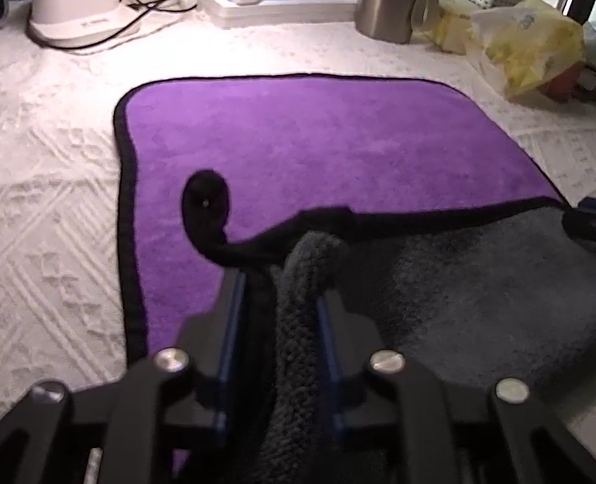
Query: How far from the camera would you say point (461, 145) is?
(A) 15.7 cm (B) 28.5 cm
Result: B
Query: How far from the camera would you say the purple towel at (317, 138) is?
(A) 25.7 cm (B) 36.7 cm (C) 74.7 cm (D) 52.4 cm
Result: A
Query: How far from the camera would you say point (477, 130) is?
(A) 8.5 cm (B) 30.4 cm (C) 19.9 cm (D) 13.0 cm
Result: B
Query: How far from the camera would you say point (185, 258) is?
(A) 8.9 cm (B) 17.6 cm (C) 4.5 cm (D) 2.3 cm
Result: B
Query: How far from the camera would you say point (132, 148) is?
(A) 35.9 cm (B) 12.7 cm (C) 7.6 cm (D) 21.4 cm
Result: D
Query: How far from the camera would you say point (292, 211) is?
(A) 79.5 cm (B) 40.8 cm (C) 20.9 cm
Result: C
